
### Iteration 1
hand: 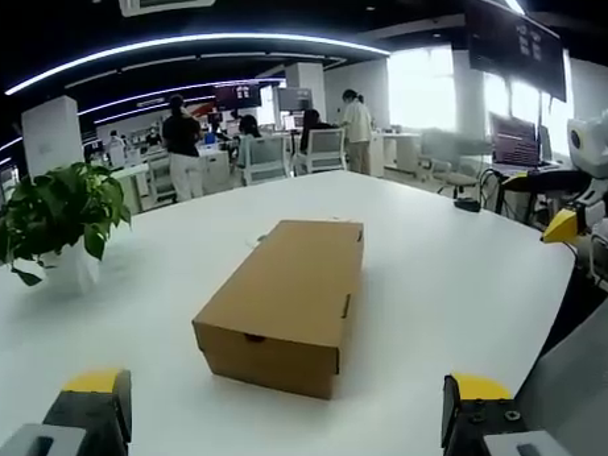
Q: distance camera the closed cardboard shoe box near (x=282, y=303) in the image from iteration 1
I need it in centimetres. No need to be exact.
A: 29 centimetres.

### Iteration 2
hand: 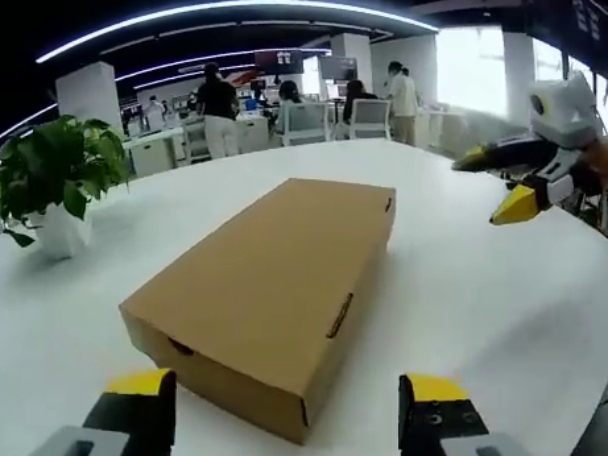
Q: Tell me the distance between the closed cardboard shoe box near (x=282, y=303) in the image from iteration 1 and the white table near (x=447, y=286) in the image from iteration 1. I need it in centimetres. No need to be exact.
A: 32 centimetres.
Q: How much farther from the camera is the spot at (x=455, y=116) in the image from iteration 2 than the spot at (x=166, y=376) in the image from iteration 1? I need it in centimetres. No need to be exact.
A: 366 centimetres.
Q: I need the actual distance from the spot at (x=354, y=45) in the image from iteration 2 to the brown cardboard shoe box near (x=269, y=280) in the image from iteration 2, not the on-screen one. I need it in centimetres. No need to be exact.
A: 635 centimetres.
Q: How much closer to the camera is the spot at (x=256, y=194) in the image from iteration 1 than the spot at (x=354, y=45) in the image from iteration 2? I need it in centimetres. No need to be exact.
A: 392 centimetres.
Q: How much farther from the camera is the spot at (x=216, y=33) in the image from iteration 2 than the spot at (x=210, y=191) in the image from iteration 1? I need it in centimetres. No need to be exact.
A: 137 centimetres.
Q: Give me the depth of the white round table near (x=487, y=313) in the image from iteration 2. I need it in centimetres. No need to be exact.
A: 26 centimetres.
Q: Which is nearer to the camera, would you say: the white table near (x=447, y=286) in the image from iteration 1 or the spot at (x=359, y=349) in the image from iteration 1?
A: The spot at (x=359, y=349) in the image from iteration 1.
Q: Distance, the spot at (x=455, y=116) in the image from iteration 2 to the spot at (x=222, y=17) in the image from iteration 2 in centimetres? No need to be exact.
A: 429 centimetres.
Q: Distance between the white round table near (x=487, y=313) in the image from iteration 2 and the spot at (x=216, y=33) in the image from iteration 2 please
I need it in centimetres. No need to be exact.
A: 606 centimetres.
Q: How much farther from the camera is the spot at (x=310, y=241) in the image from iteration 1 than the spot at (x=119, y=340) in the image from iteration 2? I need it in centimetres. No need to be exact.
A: 18 centimetres.
